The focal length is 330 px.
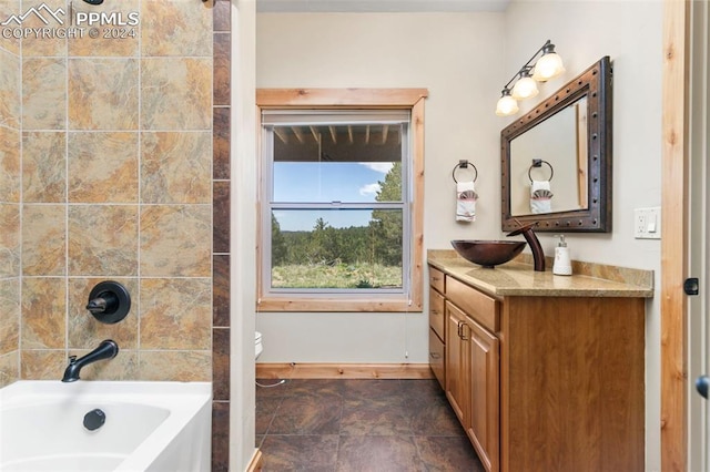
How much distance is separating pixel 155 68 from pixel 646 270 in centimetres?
199

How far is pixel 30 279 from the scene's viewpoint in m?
1.22

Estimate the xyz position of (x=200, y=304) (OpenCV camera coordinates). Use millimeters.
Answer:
(-567, 250, 1205)

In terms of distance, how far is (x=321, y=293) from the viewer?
2727mm

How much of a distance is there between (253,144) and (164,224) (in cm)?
47

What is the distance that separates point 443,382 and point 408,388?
33cm

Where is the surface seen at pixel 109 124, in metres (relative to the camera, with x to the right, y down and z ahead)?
(-0.90, -0.41, 1.21)

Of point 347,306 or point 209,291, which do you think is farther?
point 347,306

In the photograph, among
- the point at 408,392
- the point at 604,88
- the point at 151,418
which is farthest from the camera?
the point at 408,392

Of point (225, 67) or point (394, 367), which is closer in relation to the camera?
point (225, 67)

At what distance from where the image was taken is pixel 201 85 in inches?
46.9

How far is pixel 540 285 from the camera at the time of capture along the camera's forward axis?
4.40ft

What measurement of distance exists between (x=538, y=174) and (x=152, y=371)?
2267 mm

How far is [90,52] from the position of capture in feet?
3.97

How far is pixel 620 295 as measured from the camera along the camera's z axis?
1.25 meters

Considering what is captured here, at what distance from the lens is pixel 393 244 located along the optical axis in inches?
108

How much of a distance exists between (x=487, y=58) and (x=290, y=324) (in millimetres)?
2623

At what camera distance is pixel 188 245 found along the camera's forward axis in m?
1.20

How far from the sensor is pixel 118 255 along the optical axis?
1.21m

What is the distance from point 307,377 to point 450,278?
1378 mm

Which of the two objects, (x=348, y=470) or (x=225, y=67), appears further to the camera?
(x=348, y=470)

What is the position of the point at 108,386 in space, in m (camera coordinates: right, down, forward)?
(-0.91, 0.56, 1.21)

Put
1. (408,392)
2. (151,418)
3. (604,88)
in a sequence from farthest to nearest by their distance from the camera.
1. (408,392)
2. (604,88)
3. (151,418)
